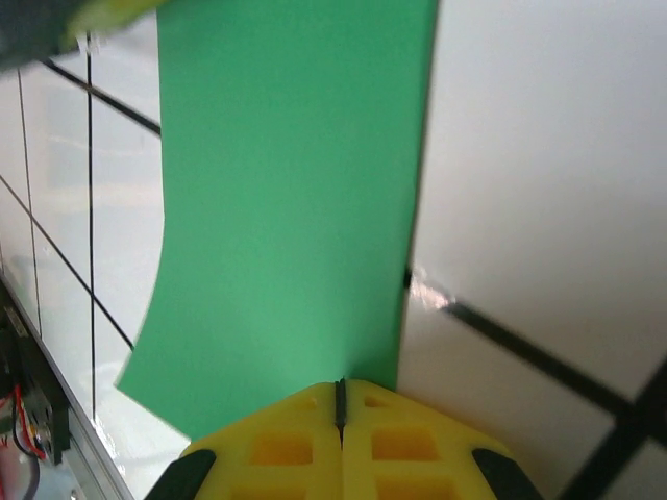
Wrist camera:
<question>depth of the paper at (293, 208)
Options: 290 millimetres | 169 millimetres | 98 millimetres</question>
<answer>98 millimetres</answer>
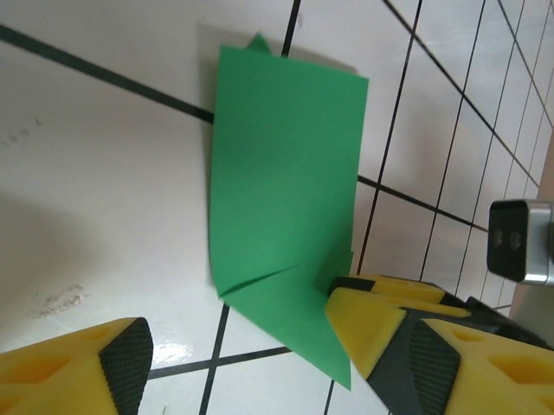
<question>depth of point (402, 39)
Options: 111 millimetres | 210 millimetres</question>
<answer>210 millimetres</answer>
